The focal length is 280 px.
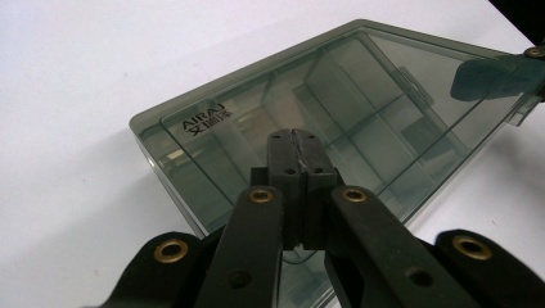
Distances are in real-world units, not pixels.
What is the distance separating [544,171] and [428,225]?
0.170 meters

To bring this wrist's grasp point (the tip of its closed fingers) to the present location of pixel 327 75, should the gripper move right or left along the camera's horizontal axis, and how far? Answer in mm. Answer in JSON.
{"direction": "right", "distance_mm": 34}

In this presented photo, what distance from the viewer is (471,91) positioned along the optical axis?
18.8cm

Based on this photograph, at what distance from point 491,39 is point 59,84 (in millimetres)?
473

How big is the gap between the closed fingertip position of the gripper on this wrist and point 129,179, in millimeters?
127

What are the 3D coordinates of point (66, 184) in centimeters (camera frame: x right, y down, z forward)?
(-12.9, 1.9, 17.3)

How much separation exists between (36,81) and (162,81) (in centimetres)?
8.2

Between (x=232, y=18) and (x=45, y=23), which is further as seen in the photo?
(x=232, y=18)

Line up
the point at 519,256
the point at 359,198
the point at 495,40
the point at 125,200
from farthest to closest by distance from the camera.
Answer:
the point at 495,40 → the point at 519,256 → the point at 125,200 → the point at 359,198

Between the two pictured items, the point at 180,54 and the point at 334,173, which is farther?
the point at 180,54

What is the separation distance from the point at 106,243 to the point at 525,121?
420 mm

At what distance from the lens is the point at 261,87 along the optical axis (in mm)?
215

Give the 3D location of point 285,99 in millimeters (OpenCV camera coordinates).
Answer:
(11, -46, 234)

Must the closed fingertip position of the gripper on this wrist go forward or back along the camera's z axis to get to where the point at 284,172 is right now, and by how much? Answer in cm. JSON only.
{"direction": "back", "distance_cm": 2.4}

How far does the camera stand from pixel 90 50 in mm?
211

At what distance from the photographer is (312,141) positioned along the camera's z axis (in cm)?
10.5

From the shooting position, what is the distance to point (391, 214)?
0.067 m

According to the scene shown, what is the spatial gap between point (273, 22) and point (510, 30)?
345 millimetres

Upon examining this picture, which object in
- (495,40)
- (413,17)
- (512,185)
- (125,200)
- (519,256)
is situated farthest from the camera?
(495,40)

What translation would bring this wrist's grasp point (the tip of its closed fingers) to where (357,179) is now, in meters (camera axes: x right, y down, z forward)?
(0.059, 0.018, 0.113)

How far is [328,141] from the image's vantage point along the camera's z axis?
23.1 centimetres

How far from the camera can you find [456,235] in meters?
0.061

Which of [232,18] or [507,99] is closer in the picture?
[507,99]

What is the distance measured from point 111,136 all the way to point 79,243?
0.070 metres

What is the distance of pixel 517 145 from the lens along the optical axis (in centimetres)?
29.3

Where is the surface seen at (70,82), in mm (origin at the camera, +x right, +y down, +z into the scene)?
(-145, -51, 197)

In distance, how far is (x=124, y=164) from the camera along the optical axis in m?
0.186
